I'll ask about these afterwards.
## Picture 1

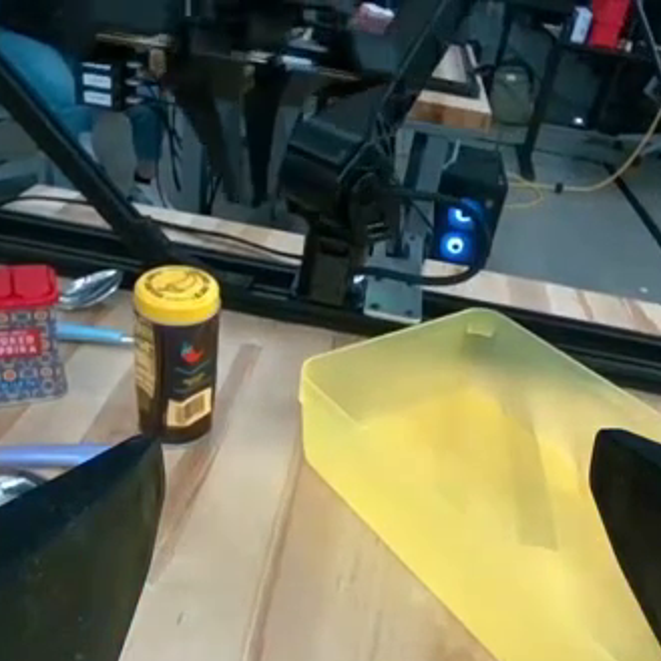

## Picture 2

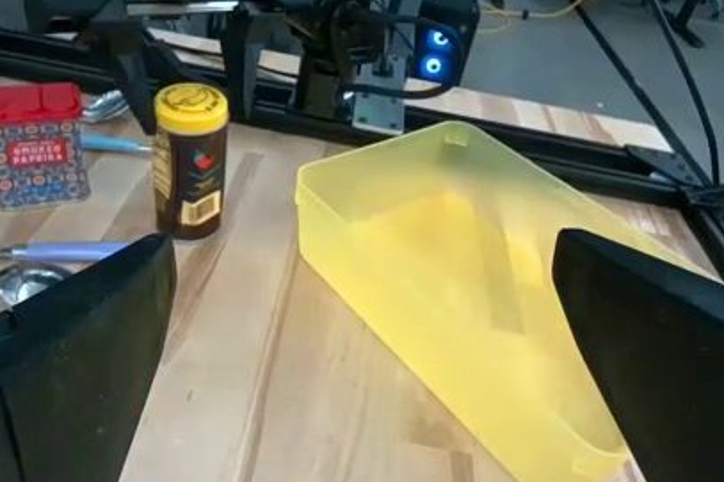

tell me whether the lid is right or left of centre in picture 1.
left
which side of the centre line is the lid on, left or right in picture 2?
left
